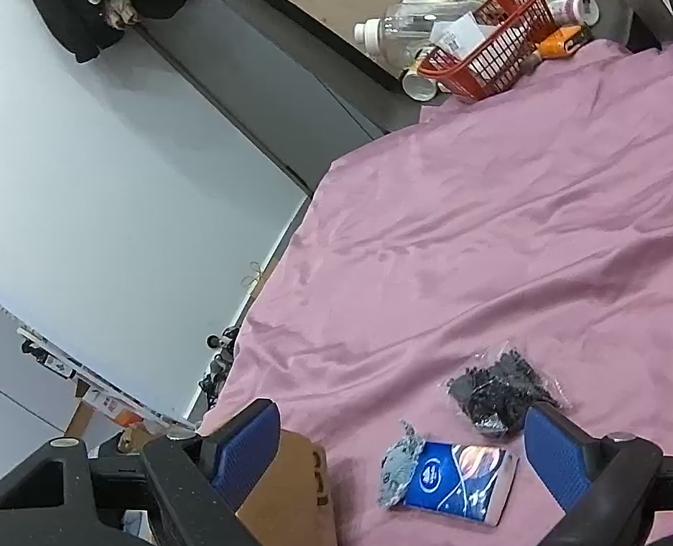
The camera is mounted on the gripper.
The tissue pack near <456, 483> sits 33 centimetres from the camera.
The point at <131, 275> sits 153 centimetres from the camera.
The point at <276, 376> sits 61 centimetres from the camera.
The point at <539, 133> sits 53 centimetres from the camera.
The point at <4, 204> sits 129 centimetres from the camera.
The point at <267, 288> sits 77 centimetres from the camera.
